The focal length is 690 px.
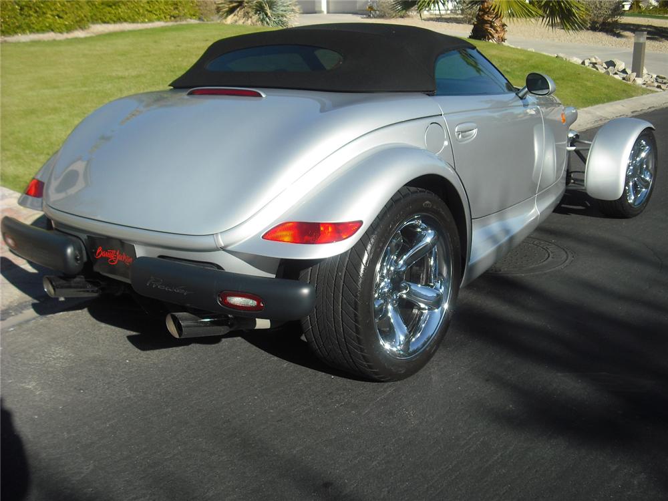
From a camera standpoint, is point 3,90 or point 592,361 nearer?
point 592,361

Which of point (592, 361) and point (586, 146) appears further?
point (586, 146)

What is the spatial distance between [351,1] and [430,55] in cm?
3179

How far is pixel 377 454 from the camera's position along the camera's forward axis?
277cm

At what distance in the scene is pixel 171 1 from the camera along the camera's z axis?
61.9ft

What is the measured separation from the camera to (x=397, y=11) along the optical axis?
15.3 metres

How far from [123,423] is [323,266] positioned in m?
1.13

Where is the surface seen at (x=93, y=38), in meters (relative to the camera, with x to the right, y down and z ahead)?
(-5.42, -4.78, 15.55)

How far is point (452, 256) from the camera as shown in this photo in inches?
138

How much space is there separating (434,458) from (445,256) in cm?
110

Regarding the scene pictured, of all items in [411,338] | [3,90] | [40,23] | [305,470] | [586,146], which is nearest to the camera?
[305,470]

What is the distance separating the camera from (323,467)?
106 inches

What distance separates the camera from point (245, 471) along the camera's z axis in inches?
106

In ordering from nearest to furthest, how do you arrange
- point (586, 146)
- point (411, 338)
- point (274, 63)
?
point (411, 338) → point (274, 63) → point (586, 146)

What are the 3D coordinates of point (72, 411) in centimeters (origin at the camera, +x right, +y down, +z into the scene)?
(-120, 74, 317)

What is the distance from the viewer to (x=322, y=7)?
33344 mm

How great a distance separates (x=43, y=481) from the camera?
268 centimetres

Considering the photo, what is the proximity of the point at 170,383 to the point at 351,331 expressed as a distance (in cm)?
101

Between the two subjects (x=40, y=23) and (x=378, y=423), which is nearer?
(x=378, y=423)

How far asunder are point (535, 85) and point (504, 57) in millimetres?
11421

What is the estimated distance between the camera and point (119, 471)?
107 inches

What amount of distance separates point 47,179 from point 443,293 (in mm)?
2121

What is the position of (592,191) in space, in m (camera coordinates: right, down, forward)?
(1.97, -0.45, 5.26)
